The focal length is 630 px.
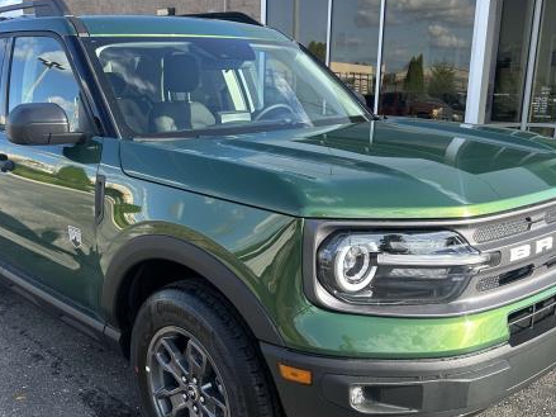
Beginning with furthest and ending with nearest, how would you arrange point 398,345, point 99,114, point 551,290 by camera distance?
point 99,114 → point 551,290 → point 398,345

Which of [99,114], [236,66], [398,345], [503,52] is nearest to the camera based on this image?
[398,345]

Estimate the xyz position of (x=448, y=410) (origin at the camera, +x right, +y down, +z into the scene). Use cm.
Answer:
(53, 63, 195)

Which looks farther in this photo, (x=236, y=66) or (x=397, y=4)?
(x=397, y=4)

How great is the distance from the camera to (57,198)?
10.0ft

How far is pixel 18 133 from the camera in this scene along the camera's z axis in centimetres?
273

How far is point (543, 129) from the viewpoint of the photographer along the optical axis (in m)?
9.69

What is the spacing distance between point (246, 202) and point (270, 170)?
143mm

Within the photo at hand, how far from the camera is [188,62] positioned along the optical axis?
327 centimetres

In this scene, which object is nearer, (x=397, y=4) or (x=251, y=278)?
(x=251, y=278)

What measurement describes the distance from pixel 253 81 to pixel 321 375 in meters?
1.97

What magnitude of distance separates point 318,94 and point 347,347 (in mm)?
2165

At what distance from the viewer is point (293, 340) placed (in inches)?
78.1

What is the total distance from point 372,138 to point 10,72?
2.22 metres

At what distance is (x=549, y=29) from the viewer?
9.53 metres

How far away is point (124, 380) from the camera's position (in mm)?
3506

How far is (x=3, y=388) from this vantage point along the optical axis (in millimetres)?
3399

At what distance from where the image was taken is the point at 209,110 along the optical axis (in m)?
3.12

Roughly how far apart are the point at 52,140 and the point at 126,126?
0.33 m

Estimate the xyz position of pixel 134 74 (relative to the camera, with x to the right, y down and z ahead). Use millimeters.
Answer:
(-697, -652, 3071)

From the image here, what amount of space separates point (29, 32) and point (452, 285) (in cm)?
274

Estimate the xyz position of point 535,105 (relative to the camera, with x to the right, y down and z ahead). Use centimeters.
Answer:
(390, -155, 977)
